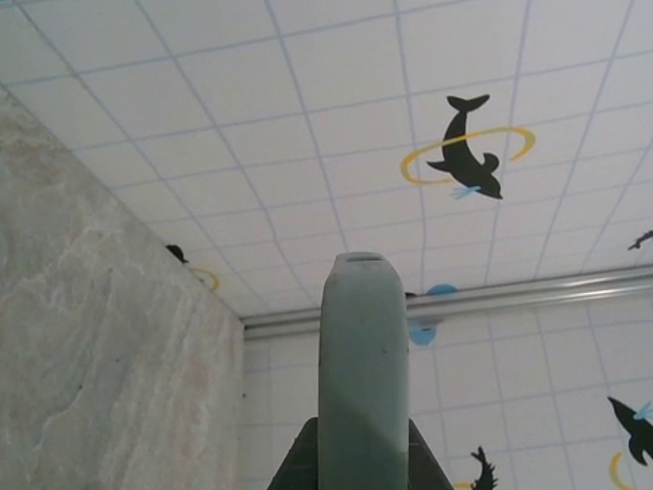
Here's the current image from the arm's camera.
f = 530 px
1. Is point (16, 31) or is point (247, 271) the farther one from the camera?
Point (247, 271) is farther.
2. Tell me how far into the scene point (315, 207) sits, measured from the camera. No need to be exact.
Close to 58 cm.
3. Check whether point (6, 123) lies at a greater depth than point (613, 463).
No
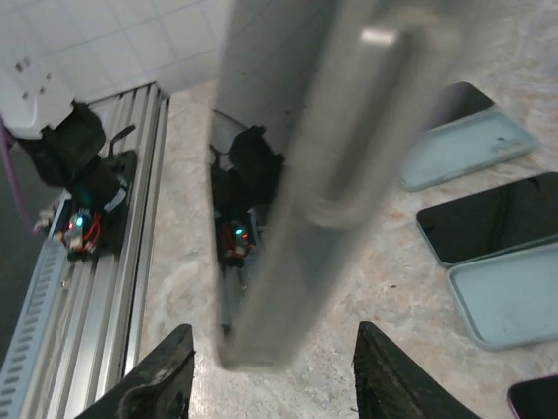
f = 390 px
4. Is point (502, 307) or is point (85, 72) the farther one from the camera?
Point (85, 72) is farther.
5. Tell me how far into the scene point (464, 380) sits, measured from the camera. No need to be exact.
Close to 29 cm.
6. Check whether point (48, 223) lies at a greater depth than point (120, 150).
No
